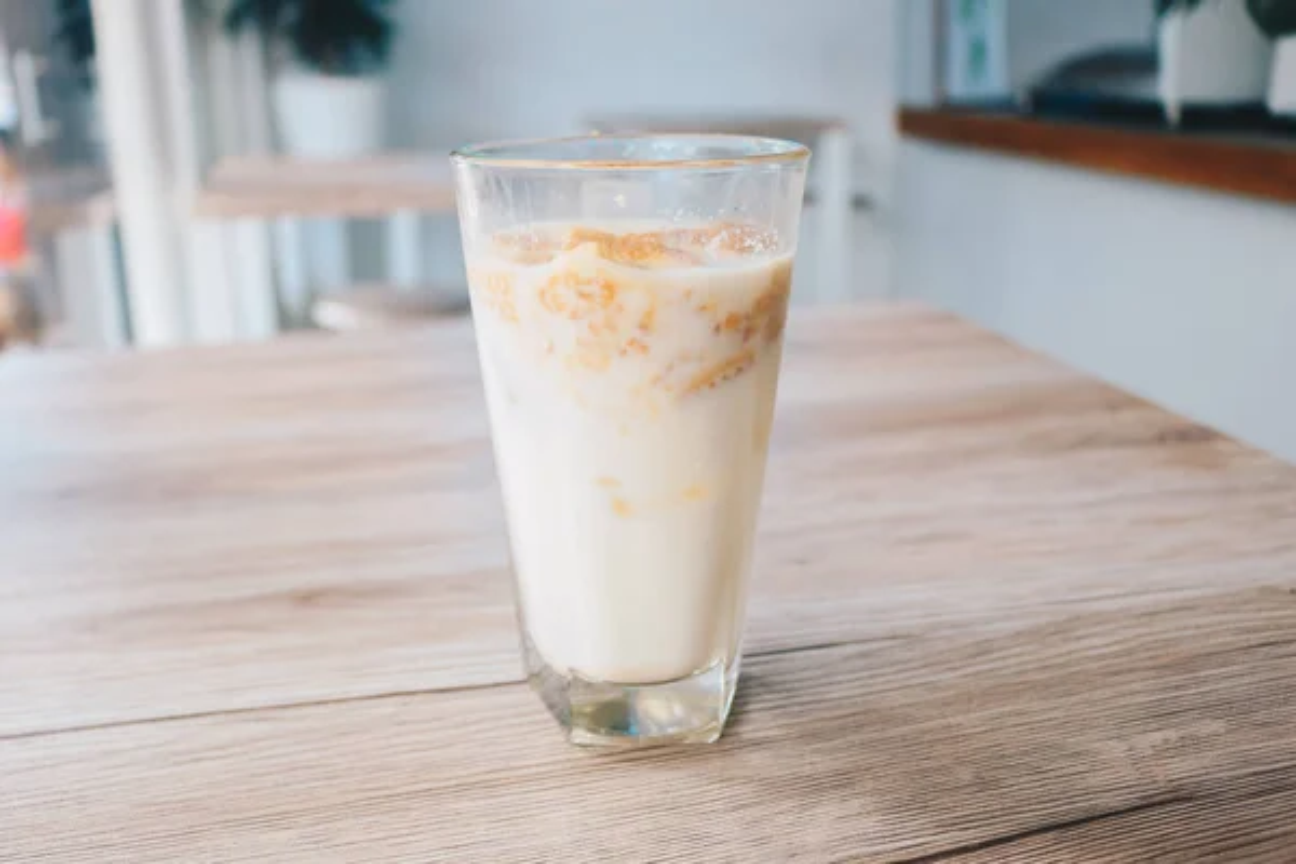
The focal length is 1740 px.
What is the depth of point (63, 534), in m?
0.558
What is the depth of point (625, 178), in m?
0.402
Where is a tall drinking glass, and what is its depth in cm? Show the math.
Pixel: (629, 405)
Edges: (629, 137), (633, 741)
Span in pixels = √((633 − 629)² + (741 − 137)²) = 604 px
True span ≈ 14.5 cm
Distance = focal length × true span / span in pixels = 1740 × 14.5 / 604 = 41.8 cm
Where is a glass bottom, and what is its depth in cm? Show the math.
Pixel: (636, 705)
Edges: (541, 698), (729, 709)
Span in pixels = √((729 − 541)² + (709 − 698)²) = 188 px
True span ≈ 4.7 cm
Distance = focal length × true span / span in pixels = 1740 × 4.7 / 188 = 43.5 cm
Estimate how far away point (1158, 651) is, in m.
0.472
